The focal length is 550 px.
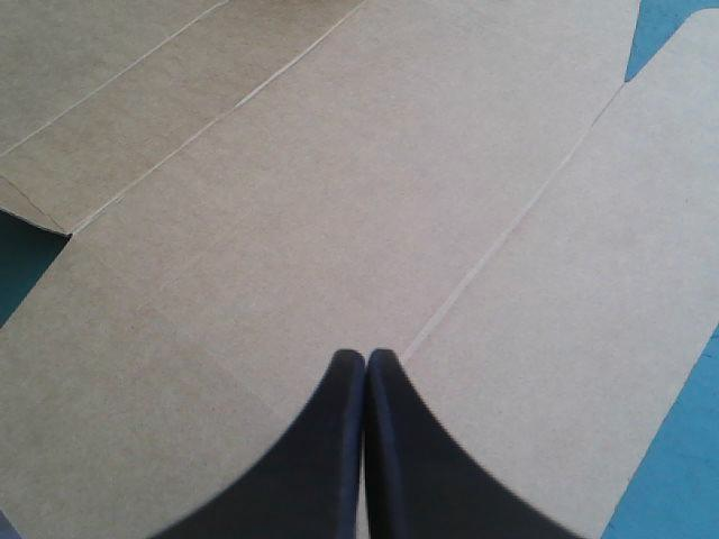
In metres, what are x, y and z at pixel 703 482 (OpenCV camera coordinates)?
(0.136, 0.094, 0.219)

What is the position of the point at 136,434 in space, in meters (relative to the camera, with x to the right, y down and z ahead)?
(-0.098, 0.084, 0.248)

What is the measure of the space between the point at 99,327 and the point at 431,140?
0.205 metres

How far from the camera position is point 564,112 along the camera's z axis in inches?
12.97

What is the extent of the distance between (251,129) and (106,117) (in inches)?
3.84

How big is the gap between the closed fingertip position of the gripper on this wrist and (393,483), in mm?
51

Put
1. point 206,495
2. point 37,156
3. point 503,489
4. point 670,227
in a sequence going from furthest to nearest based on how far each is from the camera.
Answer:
1. point 37,156
2. point 670,227
3. point 206,495
4. point 503,489

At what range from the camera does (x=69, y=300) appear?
0.943 feet

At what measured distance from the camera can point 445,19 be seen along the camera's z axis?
1.260 ft

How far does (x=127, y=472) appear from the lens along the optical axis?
0.786 feet

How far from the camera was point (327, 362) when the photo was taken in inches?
10.16

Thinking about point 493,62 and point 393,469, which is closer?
point 393,469

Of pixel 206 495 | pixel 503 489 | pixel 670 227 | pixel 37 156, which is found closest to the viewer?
pixel 503 489

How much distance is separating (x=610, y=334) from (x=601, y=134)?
0.124 metres

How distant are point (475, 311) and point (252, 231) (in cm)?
12.6

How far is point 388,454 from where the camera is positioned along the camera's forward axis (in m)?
0.079

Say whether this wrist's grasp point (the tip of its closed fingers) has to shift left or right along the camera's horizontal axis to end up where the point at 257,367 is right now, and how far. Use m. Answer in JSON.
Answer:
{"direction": "left", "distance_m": 0.048}

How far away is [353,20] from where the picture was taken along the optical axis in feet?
1.287

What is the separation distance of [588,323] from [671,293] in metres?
0.043

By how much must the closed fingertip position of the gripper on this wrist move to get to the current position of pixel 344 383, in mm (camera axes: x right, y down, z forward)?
(-4, -7, -22)

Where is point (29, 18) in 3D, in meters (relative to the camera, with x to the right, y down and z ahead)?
(-0.249, -0.171, 0.424)

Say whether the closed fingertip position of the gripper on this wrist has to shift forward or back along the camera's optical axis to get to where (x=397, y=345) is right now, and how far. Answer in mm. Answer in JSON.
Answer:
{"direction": "forward", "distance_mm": 137}

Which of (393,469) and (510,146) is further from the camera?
(510,146)

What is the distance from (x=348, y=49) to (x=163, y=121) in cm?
13.1

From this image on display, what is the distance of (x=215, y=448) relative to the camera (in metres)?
0.242

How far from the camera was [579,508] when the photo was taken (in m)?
0.218
